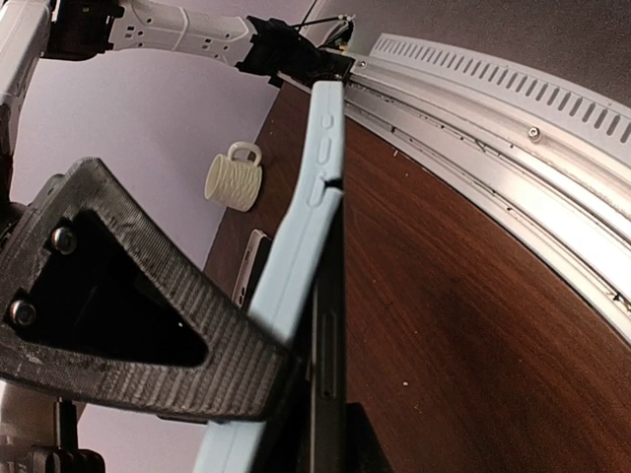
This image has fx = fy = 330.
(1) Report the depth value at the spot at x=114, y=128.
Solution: Its depth is about 59.1 cm.
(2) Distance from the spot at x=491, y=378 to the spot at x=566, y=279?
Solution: About 9.0 cm.
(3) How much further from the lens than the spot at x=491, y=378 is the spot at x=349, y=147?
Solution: The spot at x=349, y=147 is farther by 19.4 cm.
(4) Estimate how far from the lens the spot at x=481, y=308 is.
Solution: The camera is 23.0 cm from the spot at x=481, y=308.
